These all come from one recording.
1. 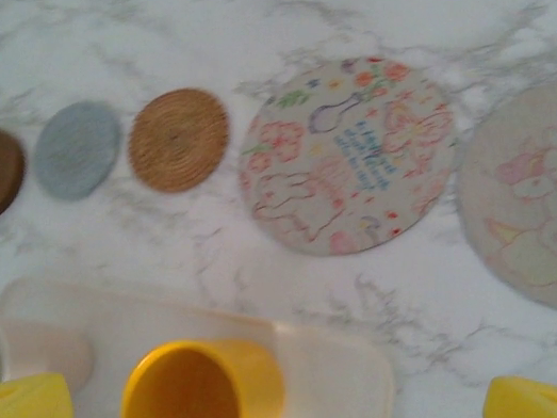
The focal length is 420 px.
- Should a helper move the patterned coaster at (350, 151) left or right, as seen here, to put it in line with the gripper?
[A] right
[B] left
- B
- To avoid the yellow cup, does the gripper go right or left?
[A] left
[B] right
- B
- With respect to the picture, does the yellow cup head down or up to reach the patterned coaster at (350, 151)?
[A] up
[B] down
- A
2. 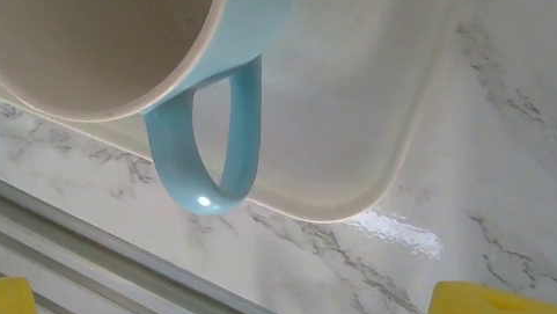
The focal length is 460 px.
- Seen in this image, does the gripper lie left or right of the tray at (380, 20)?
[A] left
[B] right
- A
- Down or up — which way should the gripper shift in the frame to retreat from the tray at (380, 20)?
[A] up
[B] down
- B
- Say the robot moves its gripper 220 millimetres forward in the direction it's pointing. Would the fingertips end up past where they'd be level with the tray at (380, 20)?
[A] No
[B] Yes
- B
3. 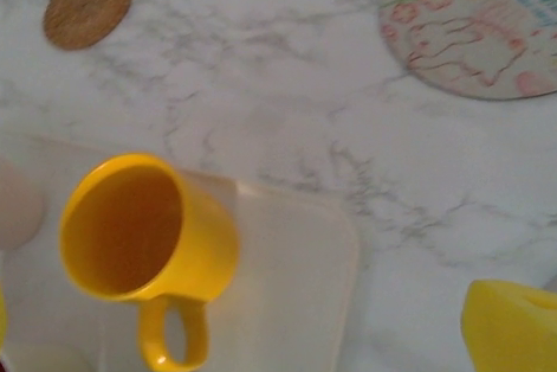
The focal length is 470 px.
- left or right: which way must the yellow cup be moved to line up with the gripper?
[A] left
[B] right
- B
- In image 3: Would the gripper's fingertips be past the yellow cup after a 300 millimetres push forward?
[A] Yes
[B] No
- A
